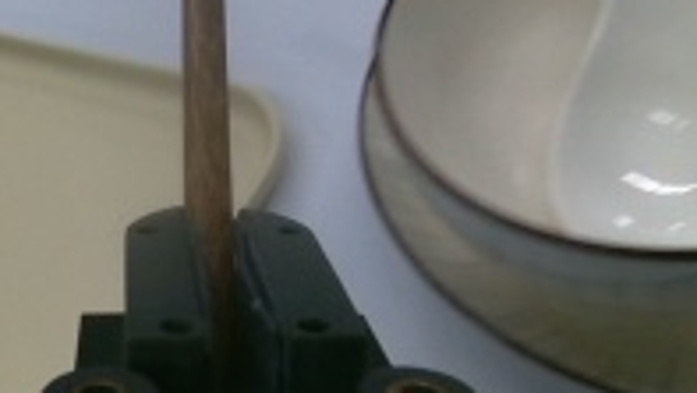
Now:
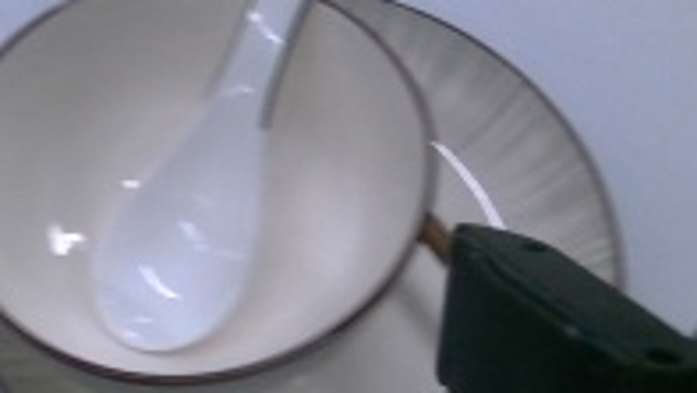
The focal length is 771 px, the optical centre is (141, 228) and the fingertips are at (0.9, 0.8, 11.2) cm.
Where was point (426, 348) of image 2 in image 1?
out of view
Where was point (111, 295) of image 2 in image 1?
[618, 216]
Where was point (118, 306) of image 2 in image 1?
[639, 222]
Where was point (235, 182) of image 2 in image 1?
[691, 48]
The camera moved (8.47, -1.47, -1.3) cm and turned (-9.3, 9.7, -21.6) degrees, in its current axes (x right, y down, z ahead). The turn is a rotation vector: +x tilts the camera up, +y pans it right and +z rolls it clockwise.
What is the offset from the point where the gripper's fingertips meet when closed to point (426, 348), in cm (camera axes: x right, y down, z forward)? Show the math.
Match in image 1: out of view, so can't triangulate
Estimated depth ~ 21.6 cm
Right of the camera = (x - centre x) * depth / focal length = (426 - 141) * 21.6 / 771 = 8.0 cm
Down from the camera = (y - centre y) * depth / focal length = (348 - 228) * 21.6 / 771 = 3.4 cm
From the fingertips = (right, down, depth) - fingertips = (8.0, 3.4, 21.6) - (0.9, 0.8, 11.2) = (7.1, 2.6, 10.4) cm
If I closed now, would that point be between the fingertips? no
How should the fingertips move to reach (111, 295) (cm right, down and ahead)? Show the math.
Match in image 1: (618, 216)
Lens distortion: small
With the camera's turn undone = (618, 216) rotated by (9.3, -9.7, 21.6) degrees = (451, 238)
Parallax in x = 451 - 111 = 340 px
Pixels from centre = 451 - 141 = 310 px
Depth = (focal length * move right - pixels from centre * move ahead) / parallax = (771 * 8.47 - 310 * (-1.3)) / 340 = (6530.37 - (-403)) / 340 = 6933.37 / 340 = 20.4 cm
Right of the camera = (x - centre x) * depth / focal length = (111 - 141) * 20.4 / 771 = -0.8 cm
Down from the camera = (y - centre y) * depth / focal length = (295 - 228) * 20.4 / 771 = 1.8 cm
From the fingertips = (right, down, depth) - fingertips = (-0.8, 1.8, 20.4) - (0.9, 0.8, 11.2) = (-1.7, 1.0, 9.2) cm
If I closed now, would that point be between the fingertips? no
